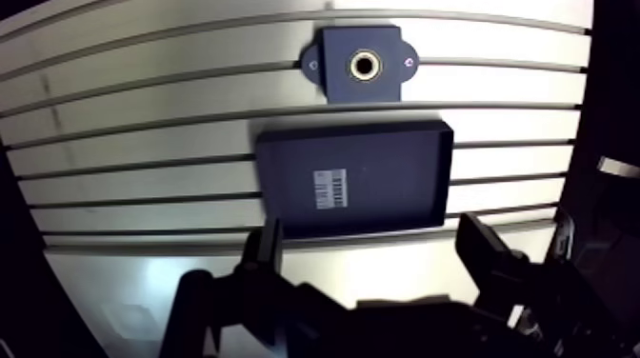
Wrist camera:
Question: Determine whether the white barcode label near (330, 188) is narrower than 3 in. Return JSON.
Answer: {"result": true}

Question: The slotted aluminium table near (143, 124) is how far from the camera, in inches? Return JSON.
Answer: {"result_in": 15.4}

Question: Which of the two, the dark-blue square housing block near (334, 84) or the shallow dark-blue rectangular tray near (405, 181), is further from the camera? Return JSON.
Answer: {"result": "shallow dark-blue rectangular tray"}

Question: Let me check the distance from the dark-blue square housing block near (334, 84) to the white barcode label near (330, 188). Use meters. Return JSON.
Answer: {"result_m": 0.129}

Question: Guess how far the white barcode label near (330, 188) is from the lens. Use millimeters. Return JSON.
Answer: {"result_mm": 421}

